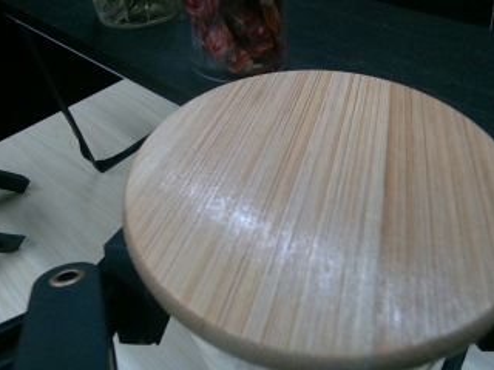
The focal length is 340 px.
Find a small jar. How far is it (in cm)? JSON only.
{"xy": [238, 26], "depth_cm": 18.2}
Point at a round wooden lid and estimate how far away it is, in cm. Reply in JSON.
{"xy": [329, 227], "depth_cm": 6.8}
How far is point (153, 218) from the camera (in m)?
0.070
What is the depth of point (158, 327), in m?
0.083
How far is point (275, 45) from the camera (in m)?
0.195
